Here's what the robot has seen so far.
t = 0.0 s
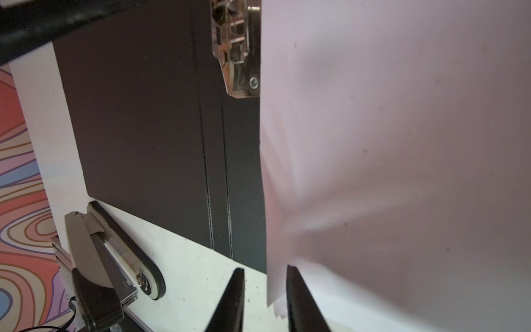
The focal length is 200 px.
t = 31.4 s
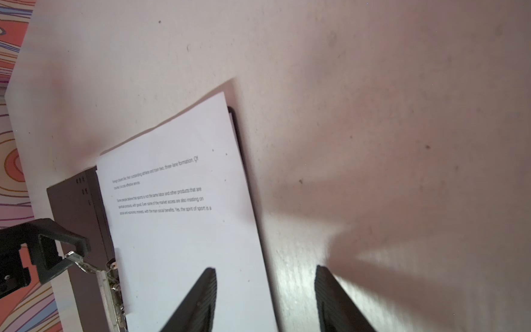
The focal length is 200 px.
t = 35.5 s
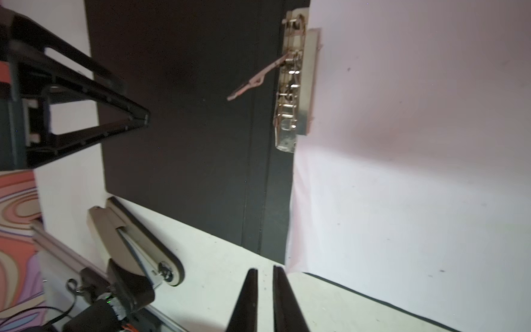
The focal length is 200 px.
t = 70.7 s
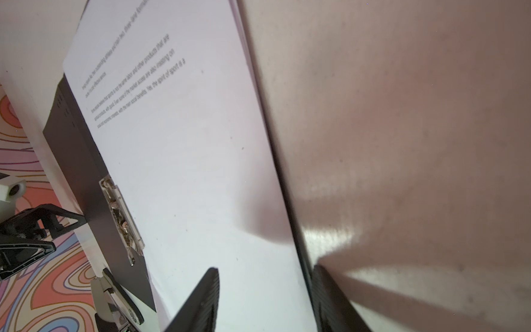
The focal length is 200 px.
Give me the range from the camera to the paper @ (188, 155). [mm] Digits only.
119

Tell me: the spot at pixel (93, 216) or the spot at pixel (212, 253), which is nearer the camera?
spot at pixel (212, 253)

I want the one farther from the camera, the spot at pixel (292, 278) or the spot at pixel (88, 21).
spot at pixel (88, 21)

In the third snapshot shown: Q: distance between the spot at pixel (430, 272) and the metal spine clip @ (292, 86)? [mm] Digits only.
166

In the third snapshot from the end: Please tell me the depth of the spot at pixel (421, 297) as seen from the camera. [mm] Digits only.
81

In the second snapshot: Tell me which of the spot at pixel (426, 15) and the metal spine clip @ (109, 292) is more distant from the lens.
metal spine clip @ (109, 292)

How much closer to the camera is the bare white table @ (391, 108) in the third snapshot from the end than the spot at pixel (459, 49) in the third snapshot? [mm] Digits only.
43

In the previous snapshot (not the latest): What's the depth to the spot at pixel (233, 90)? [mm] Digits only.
184

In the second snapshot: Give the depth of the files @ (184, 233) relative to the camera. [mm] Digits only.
159

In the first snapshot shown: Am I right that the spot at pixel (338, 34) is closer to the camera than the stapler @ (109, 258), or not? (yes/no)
yes

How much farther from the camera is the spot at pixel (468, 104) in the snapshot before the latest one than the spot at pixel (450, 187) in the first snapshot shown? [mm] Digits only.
46

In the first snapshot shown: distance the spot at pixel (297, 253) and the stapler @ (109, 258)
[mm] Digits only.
229

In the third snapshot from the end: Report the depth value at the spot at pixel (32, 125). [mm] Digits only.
388

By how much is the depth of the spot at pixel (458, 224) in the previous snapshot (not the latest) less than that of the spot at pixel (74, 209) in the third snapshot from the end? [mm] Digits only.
172

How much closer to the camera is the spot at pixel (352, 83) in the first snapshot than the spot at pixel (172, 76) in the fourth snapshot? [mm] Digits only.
23

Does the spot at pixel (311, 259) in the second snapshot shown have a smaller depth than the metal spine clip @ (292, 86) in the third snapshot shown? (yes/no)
yes

